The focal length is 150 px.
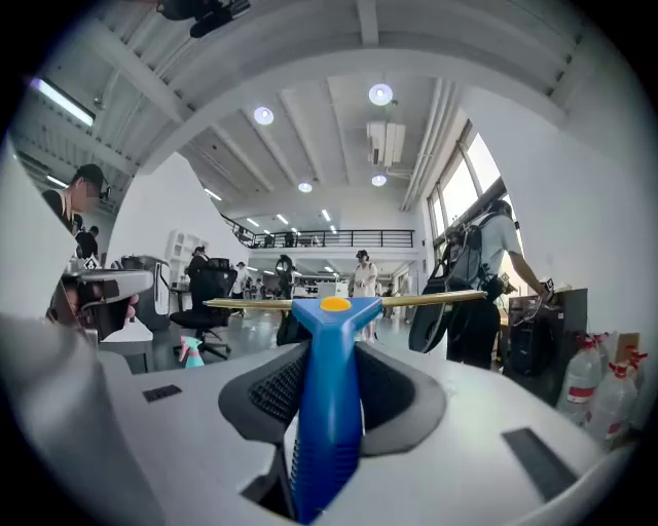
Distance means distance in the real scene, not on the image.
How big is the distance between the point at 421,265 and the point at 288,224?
6161 mm

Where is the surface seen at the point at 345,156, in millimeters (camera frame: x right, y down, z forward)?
(519, -4315, 5423)

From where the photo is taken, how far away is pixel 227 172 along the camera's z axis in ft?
18.932

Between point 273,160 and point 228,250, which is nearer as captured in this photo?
point 228,250

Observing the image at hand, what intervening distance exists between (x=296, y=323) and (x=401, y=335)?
3.050 metres

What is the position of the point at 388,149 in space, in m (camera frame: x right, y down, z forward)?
(1.781, -3.747, 4.185)

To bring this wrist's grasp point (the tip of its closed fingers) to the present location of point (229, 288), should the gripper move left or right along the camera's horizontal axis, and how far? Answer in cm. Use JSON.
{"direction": "left", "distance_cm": 124.9}

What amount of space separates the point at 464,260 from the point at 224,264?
7.672ft

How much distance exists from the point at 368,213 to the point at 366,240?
1286mm

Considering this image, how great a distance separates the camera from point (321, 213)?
275.93 inches

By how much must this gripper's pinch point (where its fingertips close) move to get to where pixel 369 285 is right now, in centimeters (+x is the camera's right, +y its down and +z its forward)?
(66.1, 29.8, 261.0)

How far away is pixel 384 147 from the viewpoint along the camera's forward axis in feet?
13.560

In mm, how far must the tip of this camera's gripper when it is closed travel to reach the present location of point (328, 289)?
2210

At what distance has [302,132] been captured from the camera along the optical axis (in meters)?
4.483

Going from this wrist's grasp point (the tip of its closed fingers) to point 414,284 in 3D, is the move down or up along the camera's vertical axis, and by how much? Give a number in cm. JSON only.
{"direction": "down", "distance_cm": 69.2}

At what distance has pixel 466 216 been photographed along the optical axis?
9.651ft

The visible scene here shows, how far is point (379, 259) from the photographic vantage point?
20.849 ft

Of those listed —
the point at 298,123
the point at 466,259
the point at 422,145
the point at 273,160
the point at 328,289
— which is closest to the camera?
the point at 466,259

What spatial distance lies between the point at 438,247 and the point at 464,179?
2374 millimetres

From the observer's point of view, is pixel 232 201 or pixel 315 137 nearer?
pixel 315 137

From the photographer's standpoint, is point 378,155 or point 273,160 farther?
point 273,160

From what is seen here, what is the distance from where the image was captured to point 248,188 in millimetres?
7118

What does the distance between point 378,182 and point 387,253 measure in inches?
112.02

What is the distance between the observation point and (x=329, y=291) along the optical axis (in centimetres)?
227.0

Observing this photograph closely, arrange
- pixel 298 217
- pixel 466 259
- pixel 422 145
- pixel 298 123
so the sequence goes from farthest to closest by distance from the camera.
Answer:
pixel 298 217 → pixel 298 123 → pixel 422 145 → pixel 466 259

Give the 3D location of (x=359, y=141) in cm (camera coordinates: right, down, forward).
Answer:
(94.9, -446.4, 467.8)

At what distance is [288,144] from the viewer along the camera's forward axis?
507.0 centimetres
